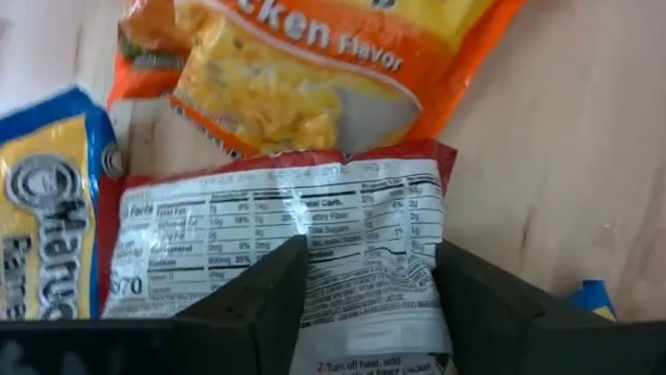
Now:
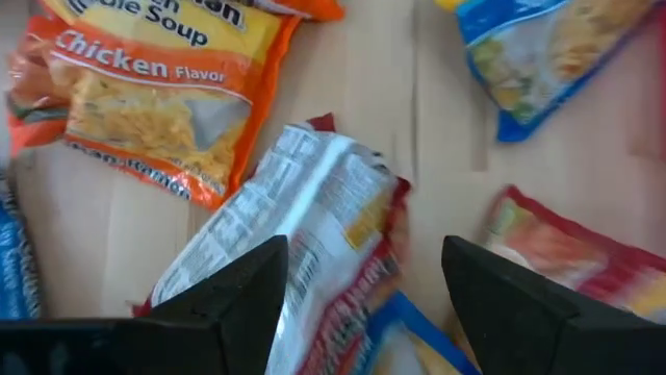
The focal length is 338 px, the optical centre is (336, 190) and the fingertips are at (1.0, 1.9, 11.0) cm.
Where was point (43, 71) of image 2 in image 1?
[166, 4]
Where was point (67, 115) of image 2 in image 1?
[180, 69]
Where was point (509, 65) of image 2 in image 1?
out of view
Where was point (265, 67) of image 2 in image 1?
[456, 59]
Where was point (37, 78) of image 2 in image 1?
[159, 12]
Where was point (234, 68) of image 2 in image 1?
[417, 52]
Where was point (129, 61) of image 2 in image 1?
[281, 14]
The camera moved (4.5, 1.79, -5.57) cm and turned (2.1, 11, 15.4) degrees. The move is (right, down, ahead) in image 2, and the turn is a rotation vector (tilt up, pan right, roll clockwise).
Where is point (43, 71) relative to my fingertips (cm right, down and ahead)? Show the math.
In image 1: (166, 4)
Lens distortion: small, but the shift is too small to rely on once the turn is undone
Depth ~ 15.2 cm
Right of the camera = (x - centre x) * depth / focal length = (43 - 336) * 15.2 / 338 = -13.2 cm
Down from the camera = (y - centre y) * depth / focal length = (71 - 190) * 15.2 / 338 = -5.4 cm
From the fingertips = (right, down, depth) - fingertips = (-13.2, -5.4, 15.2) - (1.0, 1.9, 11.0) = (-14.2, -7.3, 4.2) cm
Between the fingers? no
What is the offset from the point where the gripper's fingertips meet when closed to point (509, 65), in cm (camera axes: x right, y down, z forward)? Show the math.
In image 1: out of view, so can't triangulate
Depth ~ 18.4 cm
Right of the camera = (x - centre x) * depth / focal length = (509 - 336) * 18.4 / 338 = 9.4 cm
Down from the camera = (y - centre y) * depth / focal length = (65 - 190) * 18.4 / 338 = -6.8 cm
From the fingertips = (right, down, depth) - fingertips = (9.4, -6.8, 18.4) - (1.0, 1.9, 11.0) = (8.4, -8.7, 7.4) cm
Between the fingers? no
